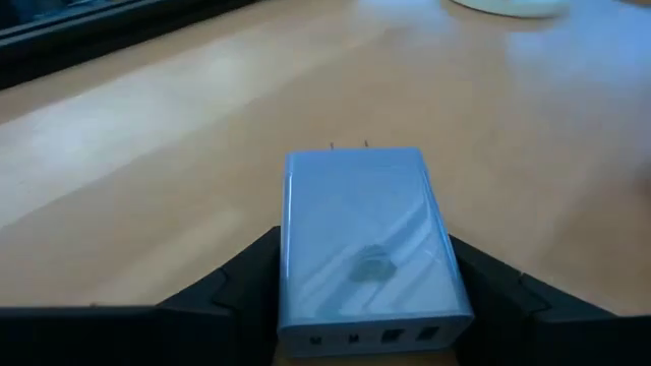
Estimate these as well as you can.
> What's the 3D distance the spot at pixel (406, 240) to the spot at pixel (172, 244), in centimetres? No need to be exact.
approx. 8 cm
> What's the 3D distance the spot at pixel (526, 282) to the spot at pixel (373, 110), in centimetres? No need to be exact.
approx. 11 cm
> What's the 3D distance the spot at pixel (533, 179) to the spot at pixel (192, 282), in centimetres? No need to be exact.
approx. 13 cm
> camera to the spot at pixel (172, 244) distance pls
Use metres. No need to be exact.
approx. 0.11 m
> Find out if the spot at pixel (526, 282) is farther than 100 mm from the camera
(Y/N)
N
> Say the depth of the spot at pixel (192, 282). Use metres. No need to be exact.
approx. 0.10 m
